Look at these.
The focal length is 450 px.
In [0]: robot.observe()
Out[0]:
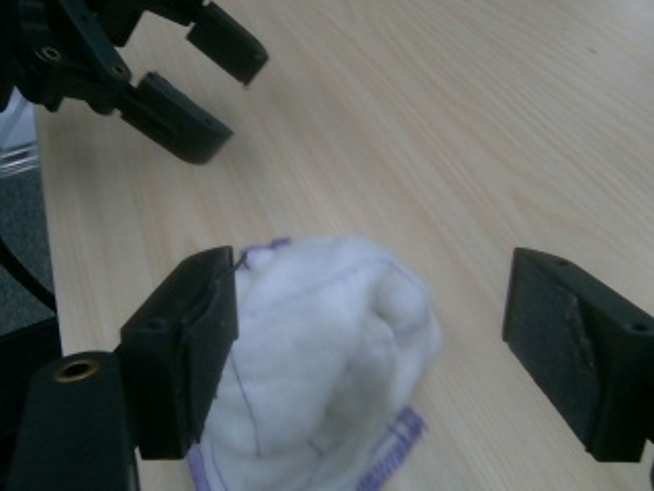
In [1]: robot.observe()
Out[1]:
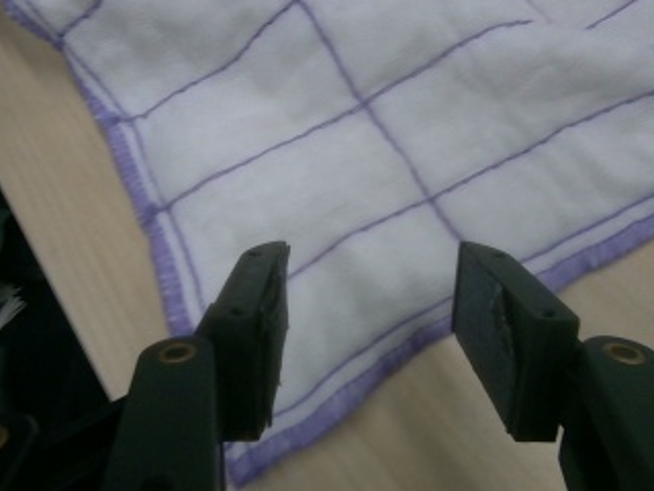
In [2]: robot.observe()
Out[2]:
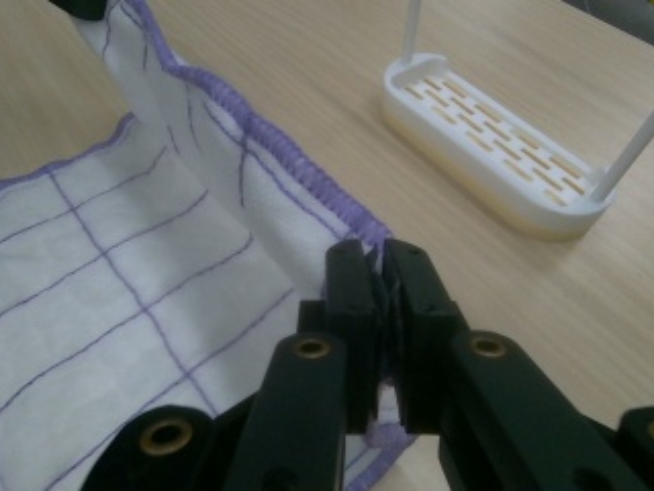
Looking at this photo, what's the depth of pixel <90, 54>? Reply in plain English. The distance between the lens and pixel <90, 54> is 34.5 centimeters.
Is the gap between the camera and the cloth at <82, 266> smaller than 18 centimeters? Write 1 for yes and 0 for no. 0
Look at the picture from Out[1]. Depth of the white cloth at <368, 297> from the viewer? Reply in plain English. Measured from the camera, the white cloth at <368, 297> is 13.8 centimeters away.
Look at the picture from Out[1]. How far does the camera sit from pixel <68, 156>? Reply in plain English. Along the camera's viewing axis, pixel <68, 156> is 16.8 centimeters out.
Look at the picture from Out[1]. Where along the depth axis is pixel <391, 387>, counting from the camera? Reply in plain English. Seen from the camera, pixel <391, 387> lies at a depth of 12.7 centimeters.
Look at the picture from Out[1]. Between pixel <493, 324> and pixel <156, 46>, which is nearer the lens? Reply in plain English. Of pixel <156, 46> and pixel <493, 324>, the lower depth value goes to pixel <493, 324>.
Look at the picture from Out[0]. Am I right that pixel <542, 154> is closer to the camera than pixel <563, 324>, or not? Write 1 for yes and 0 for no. 0
